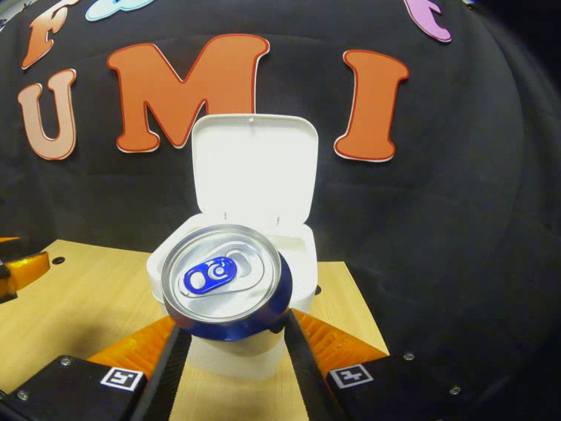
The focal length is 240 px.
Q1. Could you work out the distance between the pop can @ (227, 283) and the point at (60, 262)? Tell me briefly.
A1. Roughly 74.9 centimetres.

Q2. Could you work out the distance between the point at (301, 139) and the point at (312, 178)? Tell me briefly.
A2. Roughly 6.3 centimetres.

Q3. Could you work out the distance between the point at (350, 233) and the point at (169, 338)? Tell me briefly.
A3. Roughly 59.3 centimetres.

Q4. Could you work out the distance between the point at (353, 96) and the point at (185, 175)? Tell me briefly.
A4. Roughly 41.7 centimetres.

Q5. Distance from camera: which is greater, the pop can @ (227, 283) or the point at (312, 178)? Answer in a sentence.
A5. My answer is the point at (312, 178).

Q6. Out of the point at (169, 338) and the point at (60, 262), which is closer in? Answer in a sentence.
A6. The point at (169, 338) is in front.

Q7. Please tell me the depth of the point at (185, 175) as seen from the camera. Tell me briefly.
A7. Close to 50.5 centimetres.

